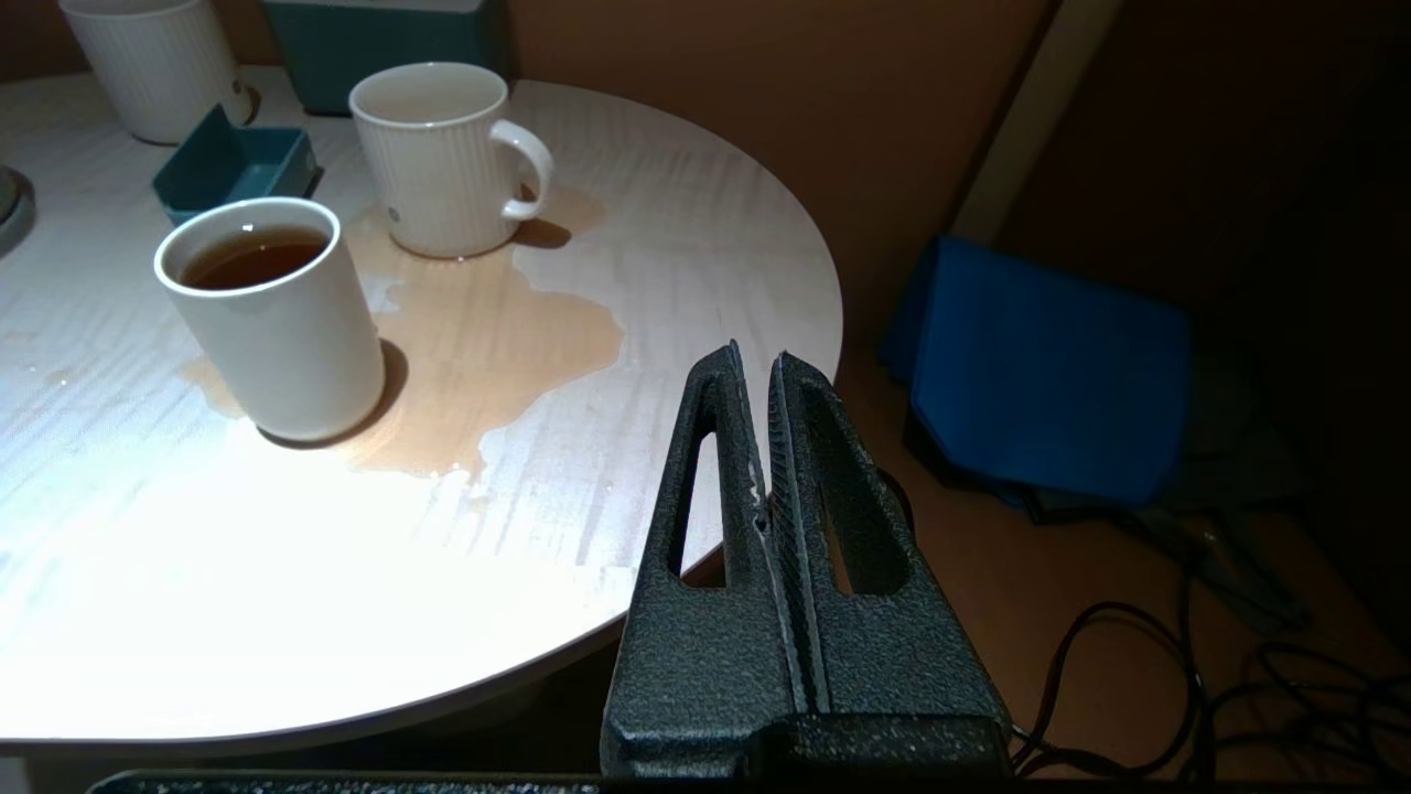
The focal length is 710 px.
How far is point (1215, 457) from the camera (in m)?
0.67
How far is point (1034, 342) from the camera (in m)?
0.68
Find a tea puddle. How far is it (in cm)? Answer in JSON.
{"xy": [497, 330], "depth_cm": 42.2}
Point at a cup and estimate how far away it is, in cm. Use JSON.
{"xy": [441, 154], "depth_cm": 41.4}
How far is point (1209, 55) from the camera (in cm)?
58.3
